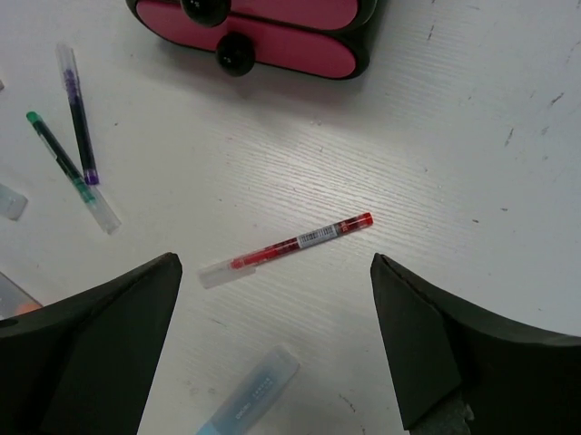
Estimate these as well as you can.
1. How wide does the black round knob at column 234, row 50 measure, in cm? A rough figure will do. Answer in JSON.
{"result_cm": 3}
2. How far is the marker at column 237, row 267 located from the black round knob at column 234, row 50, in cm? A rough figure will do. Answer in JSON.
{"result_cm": 16}
